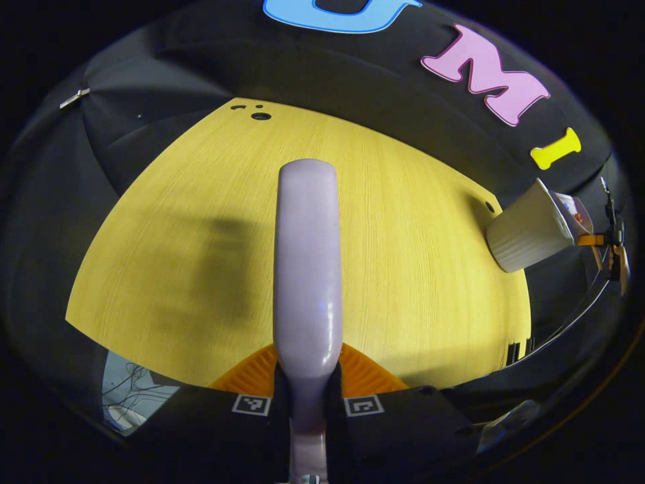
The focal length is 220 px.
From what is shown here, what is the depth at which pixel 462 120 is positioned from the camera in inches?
17.30

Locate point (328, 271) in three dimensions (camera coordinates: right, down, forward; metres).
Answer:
(0.003, 0.018, 0.111)

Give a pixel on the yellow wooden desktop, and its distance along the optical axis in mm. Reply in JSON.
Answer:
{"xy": [413, 269], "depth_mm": 343}

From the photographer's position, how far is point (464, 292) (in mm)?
354

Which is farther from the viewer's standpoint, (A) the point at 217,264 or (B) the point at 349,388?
(A) the point at 217,264

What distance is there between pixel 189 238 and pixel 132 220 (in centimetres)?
11.7

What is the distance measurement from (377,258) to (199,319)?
272 mm

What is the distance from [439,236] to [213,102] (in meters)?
0.781

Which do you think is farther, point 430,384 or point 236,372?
point 430,384

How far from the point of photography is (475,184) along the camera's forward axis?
667mm

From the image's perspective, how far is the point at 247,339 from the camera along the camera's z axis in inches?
8.43

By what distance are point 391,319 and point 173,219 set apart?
36.1cm

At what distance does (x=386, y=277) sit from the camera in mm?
318

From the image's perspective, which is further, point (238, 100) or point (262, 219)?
point (238, 100)

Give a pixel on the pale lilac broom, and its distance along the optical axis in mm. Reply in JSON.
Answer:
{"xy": [308, 269], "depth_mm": 109}

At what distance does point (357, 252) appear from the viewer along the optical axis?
0.326 m

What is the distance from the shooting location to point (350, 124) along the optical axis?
573 mm

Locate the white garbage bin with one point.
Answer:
(526, 232)

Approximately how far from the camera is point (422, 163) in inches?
22.52

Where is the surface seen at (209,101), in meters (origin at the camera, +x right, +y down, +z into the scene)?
(-0.347, -0.521, 0.477)
